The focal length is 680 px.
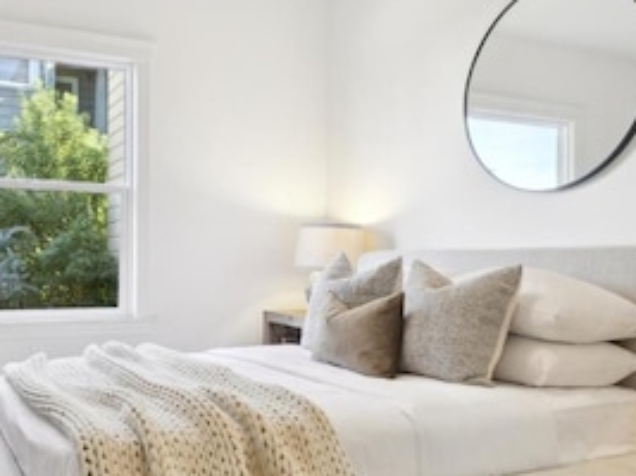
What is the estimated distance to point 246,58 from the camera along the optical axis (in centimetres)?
432

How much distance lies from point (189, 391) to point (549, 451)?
111 centimetres

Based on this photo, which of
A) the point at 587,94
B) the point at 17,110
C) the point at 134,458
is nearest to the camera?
the point at 134,458

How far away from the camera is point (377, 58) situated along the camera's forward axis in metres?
4.22

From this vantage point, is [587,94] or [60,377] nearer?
[60,377]

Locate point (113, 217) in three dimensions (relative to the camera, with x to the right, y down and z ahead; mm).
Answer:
(-1237, -122, 3933)

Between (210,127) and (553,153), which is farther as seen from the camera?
(210,127)

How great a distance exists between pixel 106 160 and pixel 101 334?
3.39ft

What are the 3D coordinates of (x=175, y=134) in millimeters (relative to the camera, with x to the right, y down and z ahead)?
(-875, -620, 4023)

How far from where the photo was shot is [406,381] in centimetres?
230

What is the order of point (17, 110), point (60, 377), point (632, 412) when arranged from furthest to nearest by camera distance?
point (17, 110)
point (632, 412)
point (60, 377)

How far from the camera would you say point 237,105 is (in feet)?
14.0

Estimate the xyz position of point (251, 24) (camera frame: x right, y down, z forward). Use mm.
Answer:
(-449, -1341, 4341)

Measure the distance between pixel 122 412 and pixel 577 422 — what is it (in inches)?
55.5

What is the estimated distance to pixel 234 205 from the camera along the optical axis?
13.9 ft

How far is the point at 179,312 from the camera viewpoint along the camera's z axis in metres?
4.01

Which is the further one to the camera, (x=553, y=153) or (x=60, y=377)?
(x=553, y=153)

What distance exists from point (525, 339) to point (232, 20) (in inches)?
109

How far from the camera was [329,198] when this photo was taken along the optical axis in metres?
4.58

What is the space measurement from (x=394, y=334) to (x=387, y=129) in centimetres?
193

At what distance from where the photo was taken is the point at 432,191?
3.81m

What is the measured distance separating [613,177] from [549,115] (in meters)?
0.40

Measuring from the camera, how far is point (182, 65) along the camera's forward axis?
407 centimetres
